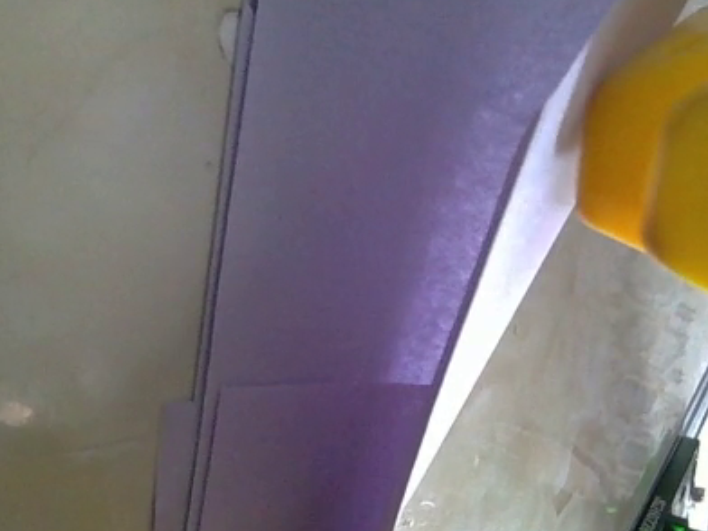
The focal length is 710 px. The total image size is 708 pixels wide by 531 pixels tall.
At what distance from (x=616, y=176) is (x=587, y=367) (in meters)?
0.15

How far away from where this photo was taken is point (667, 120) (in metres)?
0.06

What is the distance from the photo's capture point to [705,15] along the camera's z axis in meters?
0.09

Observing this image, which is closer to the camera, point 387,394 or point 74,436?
point 74,436

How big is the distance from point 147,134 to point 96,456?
0.03m

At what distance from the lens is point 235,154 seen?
76 mm

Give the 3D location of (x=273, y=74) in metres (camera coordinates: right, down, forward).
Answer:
(-0.009, -0.020, 0.078)

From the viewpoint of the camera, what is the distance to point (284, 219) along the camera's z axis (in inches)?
3.19

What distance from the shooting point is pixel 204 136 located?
0.07 metres

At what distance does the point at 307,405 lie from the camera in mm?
87

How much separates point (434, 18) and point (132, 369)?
5.5 cm

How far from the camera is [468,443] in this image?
13.9 centimetres

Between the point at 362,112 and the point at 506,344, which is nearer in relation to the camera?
the point at 362,112

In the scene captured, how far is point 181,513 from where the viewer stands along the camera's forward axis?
75mm

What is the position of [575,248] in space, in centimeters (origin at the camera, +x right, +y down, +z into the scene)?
(5.5, -0.4, 17.9)

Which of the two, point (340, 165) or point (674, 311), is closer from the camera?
point (340, 165)

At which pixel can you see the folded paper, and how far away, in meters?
[387, 223], 0.091 meters

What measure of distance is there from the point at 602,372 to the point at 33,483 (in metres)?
0.19
